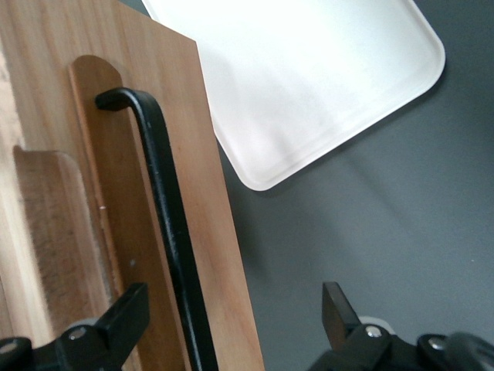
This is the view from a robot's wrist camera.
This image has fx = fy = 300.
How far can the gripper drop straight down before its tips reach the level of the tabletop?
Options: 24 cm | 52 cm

24 cm

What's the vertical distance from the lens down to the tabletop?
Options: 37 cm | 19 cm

37 cm

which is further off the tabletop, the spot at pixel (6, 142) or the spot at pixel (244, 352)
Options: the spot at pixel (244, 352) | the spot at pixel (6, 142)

the spot at pixel (6, 142)

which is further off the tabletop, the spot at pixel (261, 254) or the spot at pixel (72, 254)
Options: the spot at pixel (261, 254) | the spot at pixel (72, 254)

the spot at pixel (72, 254)

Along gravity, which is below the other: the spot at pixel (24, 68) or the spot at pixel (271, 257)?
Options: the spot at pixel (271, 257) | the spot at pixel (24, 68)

the spot at pixel (271, 257)

